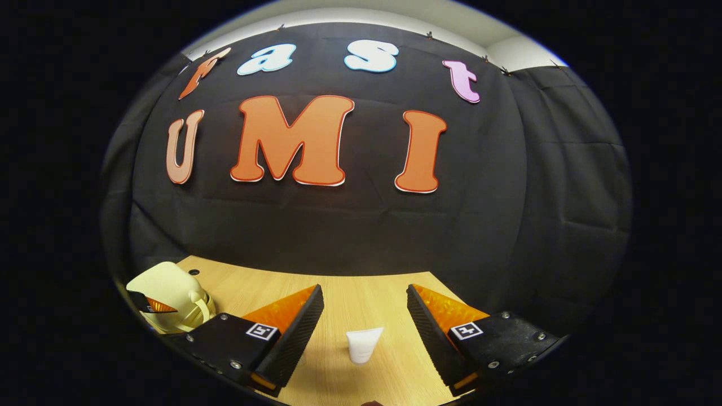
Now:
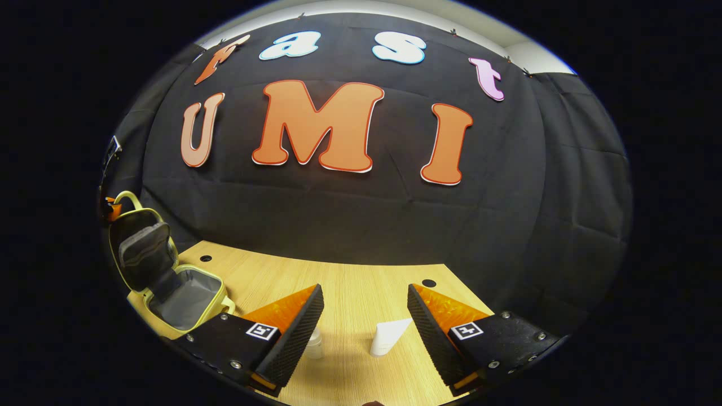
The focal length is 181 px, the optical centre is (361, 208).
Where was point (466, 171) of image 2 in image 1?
[443, 177]
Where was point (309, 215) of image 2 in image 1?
[287, 229]
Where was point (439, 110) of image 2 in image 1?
[410, 118]
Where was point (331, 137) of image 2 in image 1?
[303, 152]
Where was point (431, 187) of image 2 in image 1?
[407, 196]
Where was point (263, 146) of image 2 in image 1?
[240, 163]
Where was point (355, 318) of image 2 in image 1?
[337, 328]
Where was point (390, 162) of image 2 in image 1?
[363, 174]
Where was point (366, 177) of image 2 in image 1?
[341, 189]
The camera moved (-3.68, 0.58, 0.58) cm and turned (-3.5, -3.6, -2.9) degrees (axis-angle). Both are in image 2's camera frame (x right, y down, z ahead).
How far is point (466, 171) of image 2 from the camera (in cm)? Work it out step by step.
Match in image 1: (443, 177)
Lens distortion: too large to triangulate
Depth ≈ 48.7 cm
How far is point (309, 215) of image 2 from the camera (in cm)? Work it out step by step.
Match in image 1: (287, 229)
Lens distortion: small
Without the rotation = (287, 229) rotated by (3.5, 3.6, 2.9) degrees = (300, 214)
Shift in x = 300 - 309 = -9 px, too small to triangulate
Depth ≈ 51.6 cm
